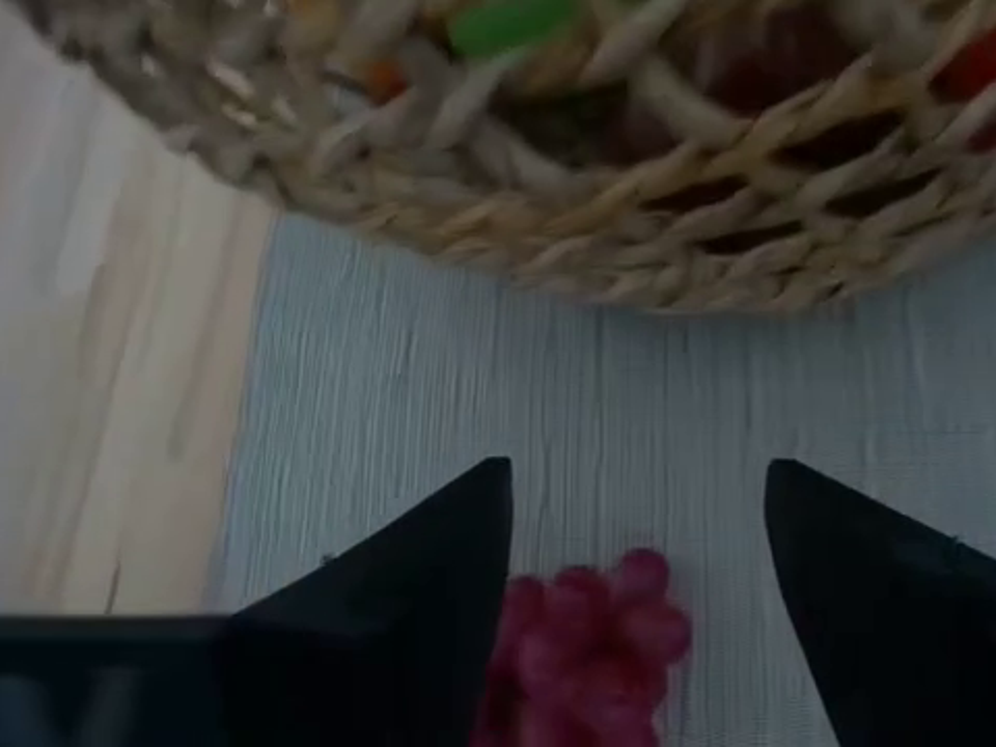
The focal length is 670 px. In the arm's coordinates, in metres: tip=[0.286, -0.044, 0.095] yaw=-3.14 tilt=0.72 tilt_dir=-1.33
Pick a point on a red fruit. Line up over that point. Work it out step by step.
Red fruit: at (638, 577)
Where the gripper would land: (695, 555)
Offset right in the image ~ -0.015 m
Offset up in the image ~ -0.007 m
Image right, in the arm's axes = (cos(yaw), sin(yaw)) = (cos(-3.14), sin(-3.14)) = (-1.000, -0.002)
Image up, in the arm's axes = (-sin(yaw), cos(yaw)) = (0.002, -1.000)
Move = offset right * image right + offset up * image up = -0.015 * (-1.000, -0.002) + (-0.007) * (0.002, -1.000) = (0.015, 0.007) m
Goal = tip + move = (0.286, -0.044) + (0.015, 0.007) = (0.301, -0.037) m
Distance to move = sqrt(0.015**2 + 0.007**2) = 0.017 m
Lined up to begin with (within 0.02 m)? 0.017 < 0.02, so yes
